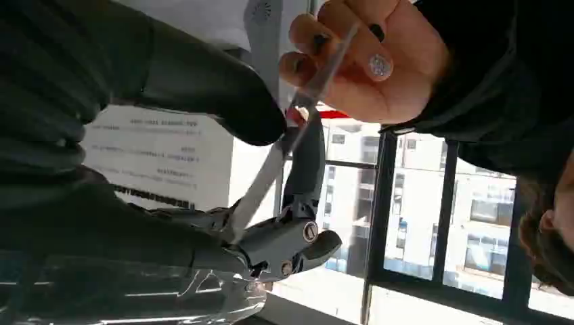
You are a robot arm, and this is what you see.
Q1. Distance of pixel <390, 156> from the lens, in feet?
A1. That's 11.0 feet.

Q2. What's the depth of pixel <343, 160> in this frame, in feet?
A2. 12.2 feet, roughly.

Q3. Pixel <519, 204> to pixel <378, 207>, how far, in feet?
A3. roughly 4.2 feet

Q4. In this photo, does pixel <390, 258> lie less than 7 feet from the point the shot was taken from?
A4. Nope

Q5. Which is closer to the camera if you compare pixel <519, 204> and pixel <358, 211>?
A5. Pixel <519, 204> is closer.

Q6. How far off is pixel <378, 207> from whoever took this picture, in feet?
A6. Depth: 10.9 feet.

